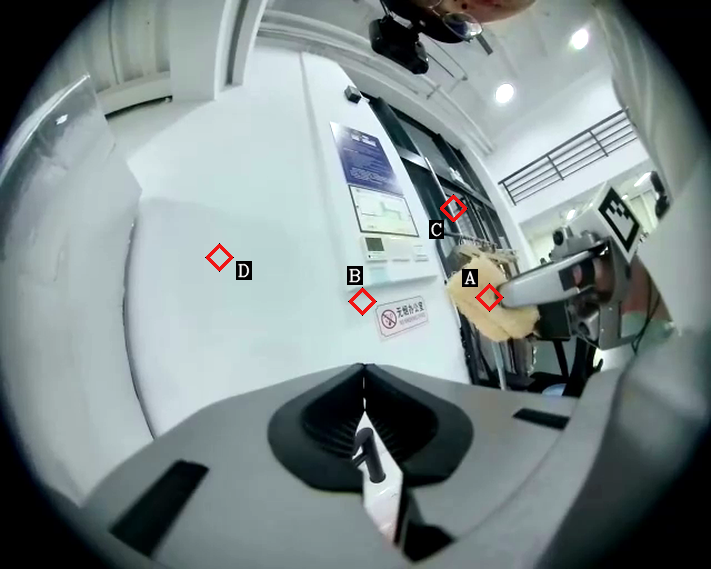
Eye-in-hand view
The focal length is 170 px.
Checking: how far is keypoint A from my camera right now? 13.6 centimetres
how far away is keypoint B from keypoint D 42.2 centimetres
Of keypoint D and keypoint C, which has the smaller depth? Keypoint D
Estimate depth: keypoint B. 52.5 centimetres
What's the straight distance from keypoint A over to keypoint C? 239.1 centimetres
